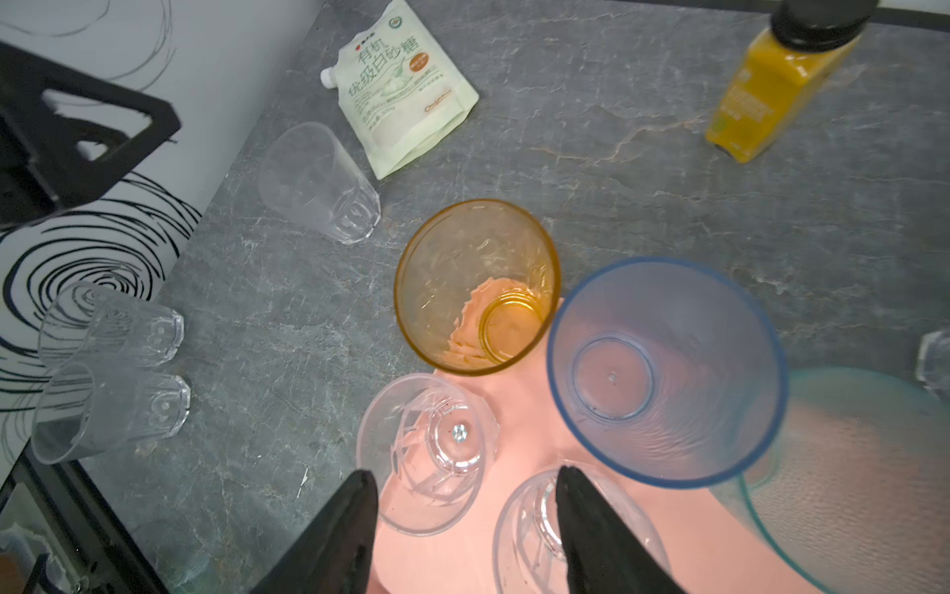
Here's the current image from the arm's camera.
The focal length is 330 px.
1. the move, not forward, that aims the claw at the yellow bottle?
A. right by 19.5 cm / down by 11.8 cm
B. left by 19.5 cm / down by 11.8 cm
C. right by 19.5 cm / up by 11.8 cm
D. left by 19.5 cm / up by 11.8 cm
C. right by 19.5 cm / up by 11.8 cm
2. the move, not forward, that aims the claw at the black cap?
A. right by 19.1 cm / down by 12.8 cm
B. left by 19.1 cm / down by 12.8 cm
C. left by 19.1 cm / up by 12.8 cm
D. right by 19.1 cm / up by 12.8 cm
D. right by 19.1 cm / up by 12.8 cm
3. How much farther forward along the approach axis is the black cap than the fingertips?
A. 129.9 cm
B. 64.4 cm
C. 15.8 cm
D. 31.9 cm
C. 15.8 cm
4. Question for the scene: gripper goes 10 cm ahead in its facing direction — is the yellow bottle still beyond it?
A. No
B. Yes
B. Yes
